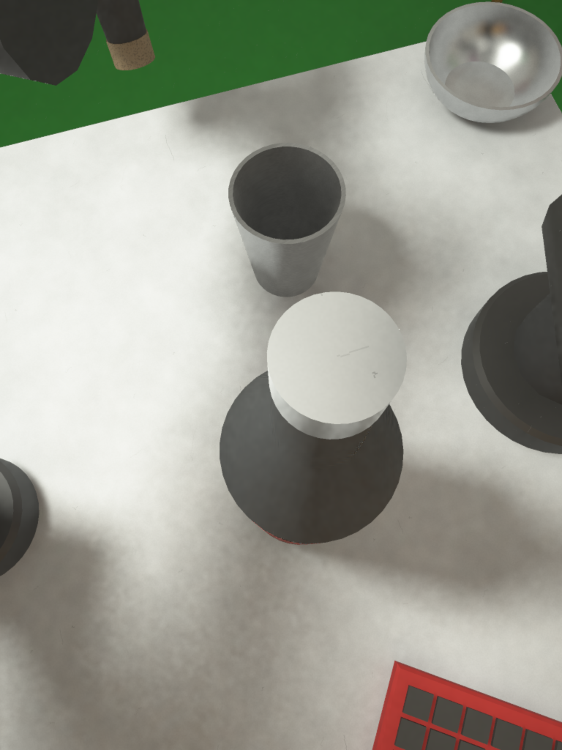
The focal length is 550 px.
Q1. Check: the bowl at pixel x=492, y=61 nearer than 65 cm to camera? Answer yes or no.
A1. Yes

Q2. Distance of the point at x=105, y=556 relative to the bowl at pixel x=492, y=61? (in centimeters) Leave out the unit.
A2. 54.3

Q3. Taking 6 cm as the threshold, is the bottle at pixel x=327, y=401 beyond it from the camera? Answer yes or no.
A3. Yes

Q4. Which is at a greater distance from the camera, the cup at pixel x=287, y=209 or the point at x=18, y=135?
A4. point at x=18, y=135

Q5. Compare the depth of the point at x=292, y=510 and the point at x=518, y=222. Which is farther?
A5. point at x=518, y=222

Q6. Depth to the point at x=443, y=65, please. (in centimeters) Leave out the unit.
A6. 51.0

